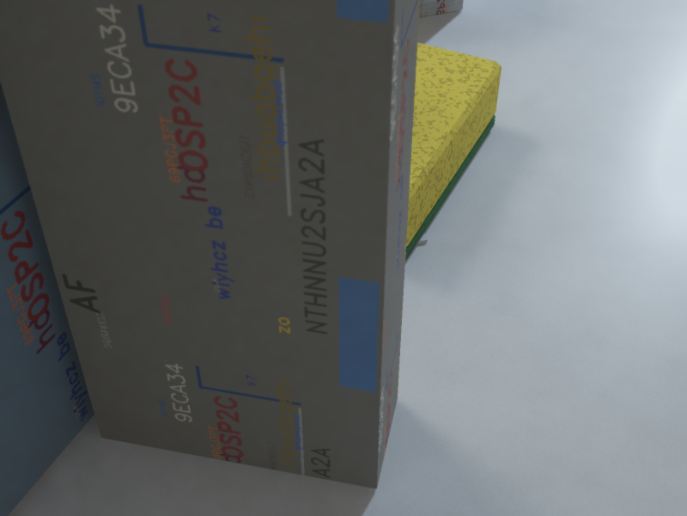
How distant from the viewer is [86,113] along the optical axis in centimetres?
22.0

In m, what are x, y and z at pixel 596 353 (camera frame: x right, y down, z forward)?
(0.090, 0.034, 0.337)

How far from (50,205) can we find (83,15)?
2.33 inches

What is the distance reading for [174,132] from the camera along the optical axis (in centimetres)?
21.8

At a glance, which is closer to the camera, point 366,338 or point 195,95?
point 195,95

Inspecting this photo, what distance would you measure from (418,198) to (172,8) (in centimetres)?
17.8

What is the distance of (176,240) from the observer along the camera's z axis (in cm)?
24.1

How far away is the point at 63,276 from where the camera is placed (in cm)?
26.0

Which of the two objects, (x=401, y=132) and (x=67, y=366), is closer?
(x=401, y=132)

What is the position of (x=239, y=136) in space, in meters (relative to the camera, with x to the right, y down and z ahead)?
(-0.024, -0.027, 0.215)

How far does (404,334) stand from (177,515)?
105 mm

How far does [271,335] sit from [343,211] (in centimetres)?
5.1

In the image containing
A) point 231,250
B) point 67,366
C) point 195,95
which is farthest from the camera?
point 67,366

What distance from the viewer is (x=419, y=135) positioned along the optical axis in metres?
0.377

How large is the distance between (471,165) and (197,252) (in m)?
0.204

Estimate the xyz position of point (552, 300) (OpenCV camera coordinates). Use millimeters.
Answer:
(79, 16, 357)

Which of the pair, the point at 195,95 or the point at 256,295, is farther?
the point at 256,295

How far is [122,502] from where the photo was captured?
29.2 cm

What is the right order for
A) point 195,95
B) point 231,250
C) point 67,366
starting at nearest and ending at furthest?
point 195,95 → point 231,250 → point 67,366

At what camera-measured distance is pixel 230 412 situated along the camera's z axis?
0.285 meters

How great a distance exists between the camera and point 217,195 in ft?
0.748

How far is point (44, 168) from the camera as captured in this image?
0.770 ft

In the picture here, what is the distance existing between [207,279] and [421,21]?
1.013ft
